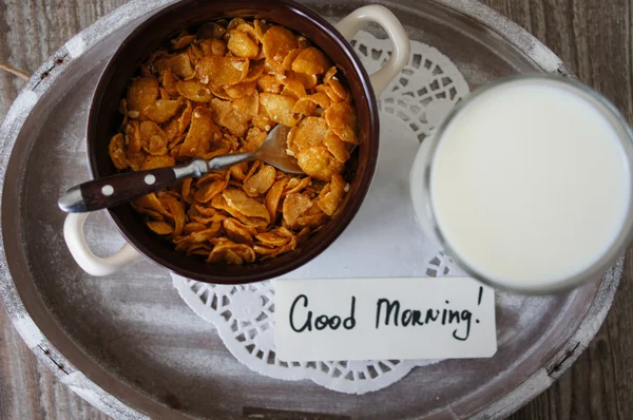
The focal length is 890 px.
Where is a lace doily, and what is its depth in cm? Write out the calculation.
Pixel: (362, 233)
Edge pixels: (270, 376), (451, 62)
Apparent size = √((451 − 270)² + (376 − 62)²) = 362 px
Actual size ≈ 18.5 cm
Distance = focal length × actual size ÷ apparent size = 890 × 18.5 ÷ 362 = 45.5 cm
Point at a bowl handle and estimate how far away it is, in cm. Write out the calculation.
Pixel: (392, 35)
Edge pixels: (363, 6), (397, 74)
Apparent size = √((397 − 363)² + (74 − 6)²) = 76 px
Actual size ≈ 3.5 cm
Distance = focal length × actual size ÷ apparent size = 890 × 3.5 ÷ 76 = 41.0 cm
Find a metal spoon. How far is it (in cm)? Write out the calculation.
Pixel: (171, 175)
Edge pixels: (57, 203), (285, 148)
Apparent size = √((285 − 57)² + (203 − 148)²) = 235 px
Actual size ≈ 10.2 cm
Distance = focal length × actual size ÷ apparent size = 890 × 10.2 ÷ 235 = 38.6 cm
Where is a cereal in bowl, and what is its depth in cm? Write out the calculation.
Pixel: (237, 119)
Edge pixels: (221, 20), (254, 261)
Apparent size = √((254 − 221)² + (261 − 20)²) = 243 px
Actual size ≈ 11.5 cm
Distance = focal length × actual size ÷ apparent size = 890 × 11.5 ÷ 243 = 42.1 cm
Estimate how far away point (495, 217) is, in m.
0.39
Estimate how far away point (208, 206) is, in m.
0.42
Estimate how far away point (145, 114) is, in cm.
42.1
